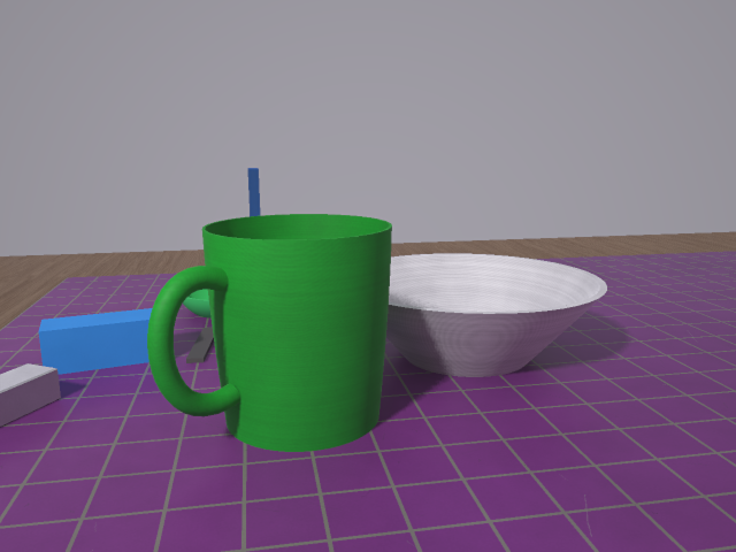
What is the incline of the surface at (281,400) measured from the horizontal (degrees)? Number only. 85
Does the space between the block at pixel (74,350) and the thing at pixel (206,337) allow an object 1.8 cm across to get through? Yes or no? no
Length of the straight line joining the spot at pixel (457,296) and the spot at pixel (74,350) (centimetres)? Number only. 25.2
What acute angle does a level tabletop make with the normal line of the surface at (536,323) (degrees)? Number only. 40
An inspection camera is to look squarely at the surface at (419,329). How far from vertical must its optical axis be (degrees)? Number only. 50
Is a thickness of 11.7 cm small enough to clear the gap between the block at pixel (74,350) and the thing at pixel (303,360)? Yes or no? no
